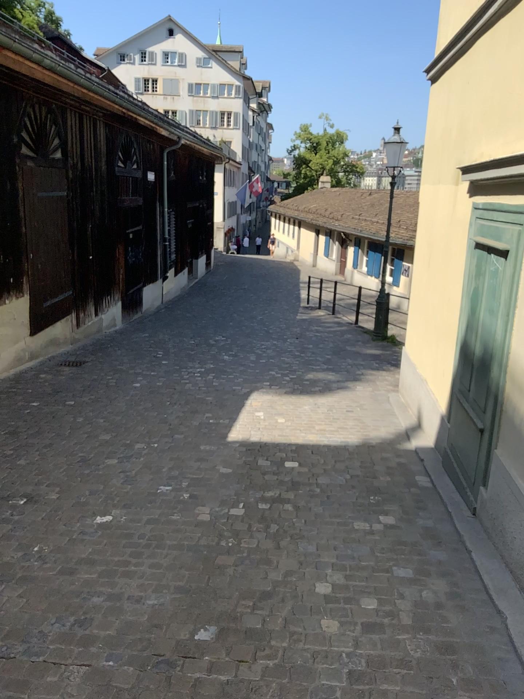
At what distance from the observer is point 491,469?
128 inches

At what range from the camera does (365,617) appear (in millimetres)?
2551

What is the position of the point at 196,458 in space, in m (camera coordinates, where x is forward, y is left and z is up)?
(4.63, 0.53, -0.88)

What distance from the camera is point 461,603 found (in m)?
2.67

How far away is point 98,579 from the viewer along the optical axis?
2844 millimetres

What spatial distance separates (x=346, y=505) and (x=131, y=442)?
2.05 metres

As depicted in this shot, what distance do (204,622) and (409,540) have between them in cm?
132

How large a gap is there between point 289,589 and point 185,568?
0.55 meters

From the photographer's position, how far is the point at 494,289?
3484 millimetres

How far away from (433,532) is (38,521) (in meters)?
2.34

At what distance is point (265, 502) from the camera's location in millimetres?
3812

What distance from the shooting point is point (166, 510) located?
144 inches

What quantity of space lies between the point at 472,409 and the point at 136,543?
2204 mm

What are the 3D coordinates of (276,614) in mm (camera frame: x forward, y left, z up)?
(2566, -55, -1172)

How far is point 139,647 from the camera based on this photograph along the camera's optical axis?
2.33m

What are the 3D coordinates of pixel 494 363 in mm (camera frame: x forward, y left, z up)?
(3340, -1321, -90)

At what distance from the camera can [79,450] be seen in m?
4.74
